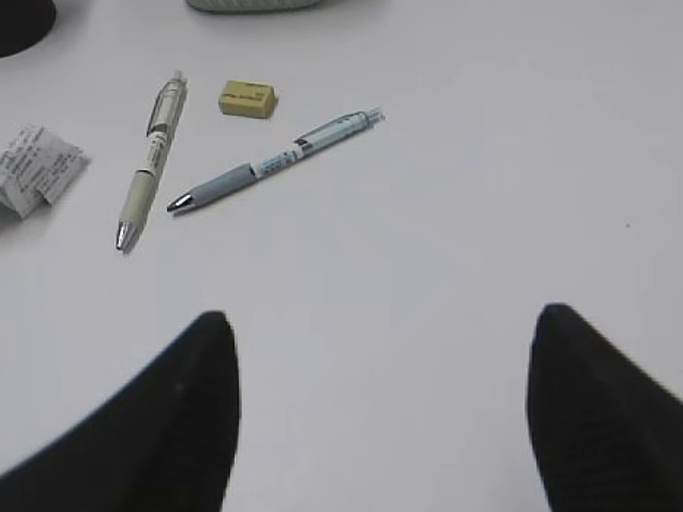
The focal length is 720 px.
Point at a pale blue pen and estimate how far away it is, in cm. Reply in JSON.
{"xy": [329, 134], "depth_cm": 44.5}
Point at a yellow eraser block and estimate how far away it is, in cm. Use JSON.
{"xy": [241, 97], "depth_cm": 46.3}
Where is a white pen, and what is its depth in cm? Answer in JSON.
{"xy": [163, 122], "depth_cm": 45.7}
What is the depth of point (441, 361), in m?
0.356
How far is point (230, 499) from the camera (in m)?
0.321
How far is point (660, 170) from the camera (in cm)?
42.3
